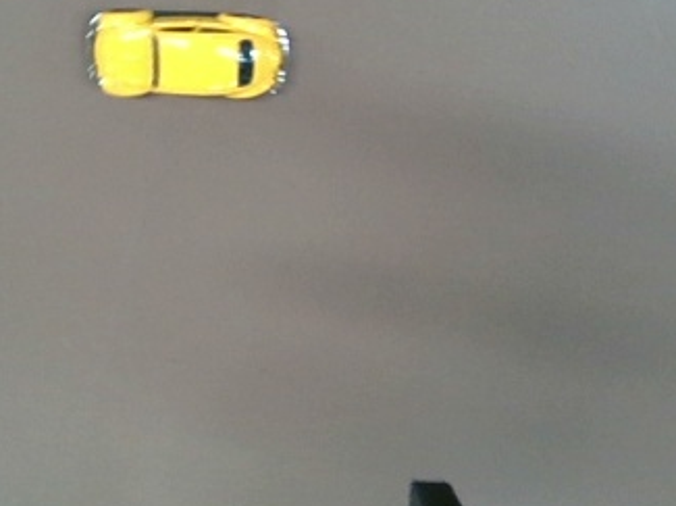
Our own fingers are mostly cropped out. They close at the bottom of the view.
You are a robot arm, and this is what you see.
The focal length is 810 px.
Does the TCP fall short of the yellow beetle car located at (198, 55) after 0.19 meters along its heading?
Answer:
yes
